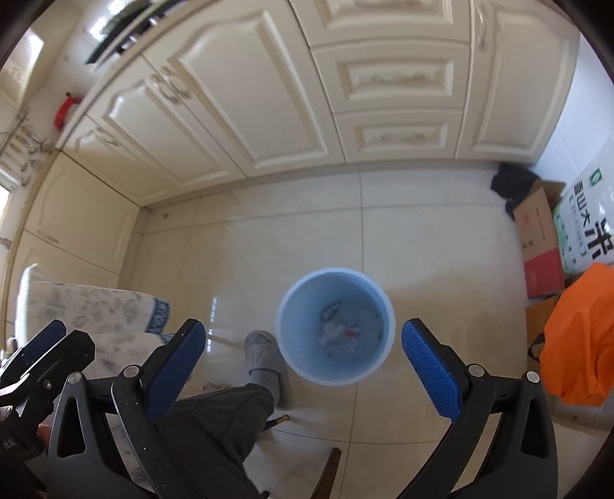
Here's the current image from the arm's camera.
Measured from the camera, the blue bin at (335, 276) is 20.2 in away.
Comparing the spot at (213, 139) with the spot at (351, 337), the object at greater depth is the spot at (213, 139).
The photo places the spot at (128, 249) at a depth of 42.0 in.
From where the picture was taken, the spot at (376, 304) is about 20.6 in away.
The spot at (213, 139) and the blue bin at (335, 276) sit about 23.5 in from each other.
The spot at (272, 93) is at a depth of 20.6 in.
